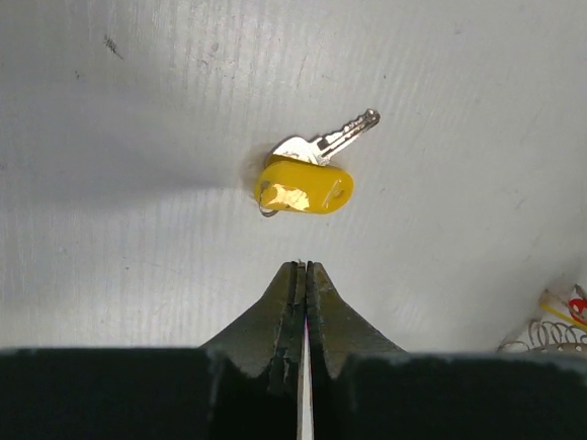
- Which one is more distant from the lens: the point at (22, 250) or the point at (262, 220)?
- The point at (262, 220).
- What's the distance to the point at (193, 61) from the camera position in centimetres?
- Around 15.2cm.
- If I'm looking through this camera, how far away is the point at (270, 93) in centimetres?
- Around 16.8cm.
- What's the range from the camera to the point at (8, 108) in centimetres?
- Around 13.8cm.
